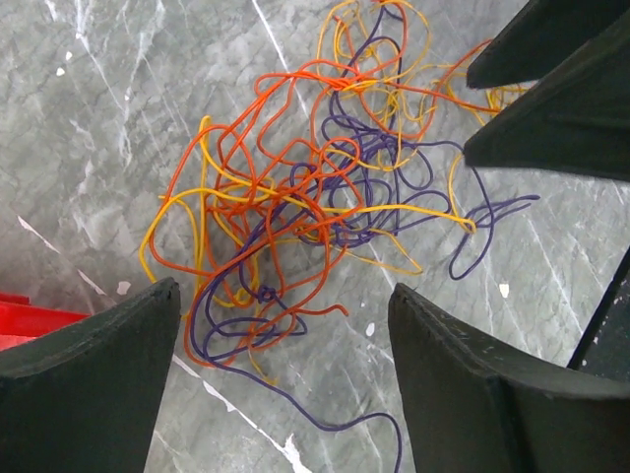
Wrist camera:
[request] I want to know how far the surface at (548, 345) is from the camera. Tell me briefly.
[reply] Roughly 30.2 cm from the viewpoint.
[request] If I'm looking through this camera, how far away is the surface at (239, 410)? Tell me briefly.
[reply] Somewhere near 22.6 cm.
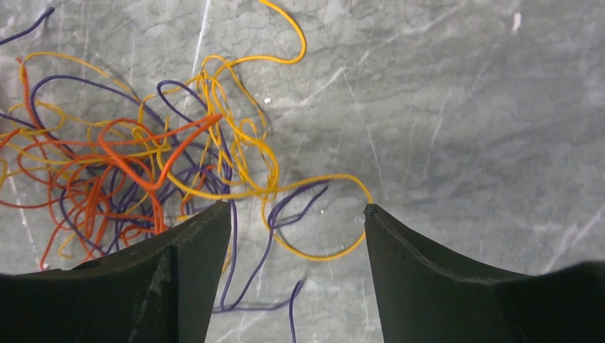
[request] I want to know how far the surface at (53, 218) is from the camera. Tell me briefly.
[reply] Roughly 23.2 cm from the viewpoint.
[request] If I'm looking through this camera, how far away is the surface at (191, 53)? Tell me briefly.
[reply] Somewhere near 18.0 cm.
